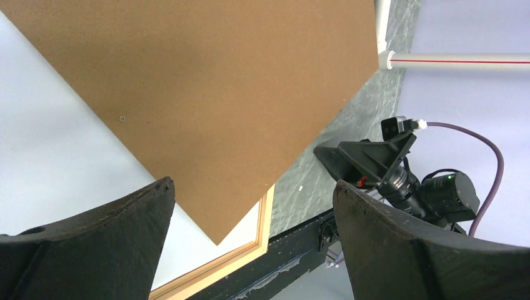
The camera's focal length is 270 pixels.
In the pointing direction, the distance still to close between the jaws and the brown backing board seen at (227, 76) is 6 inches.
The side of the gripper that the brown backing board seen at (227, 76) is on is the left.
